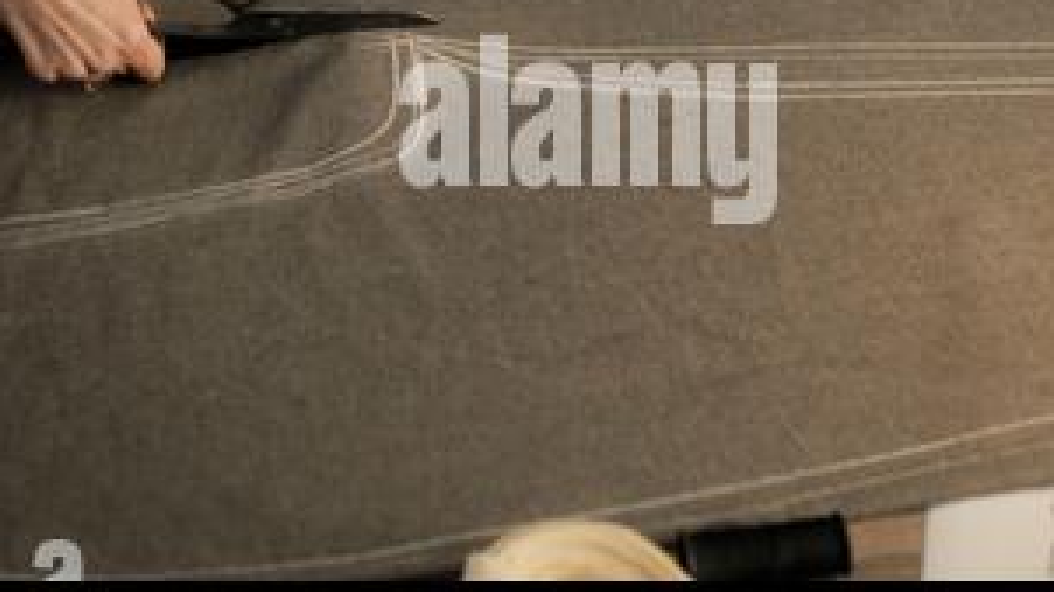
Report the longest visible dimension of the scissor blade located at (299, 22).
0.132 m
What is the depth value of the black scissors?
0.816 m
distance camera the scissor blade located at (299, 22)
0.787 m
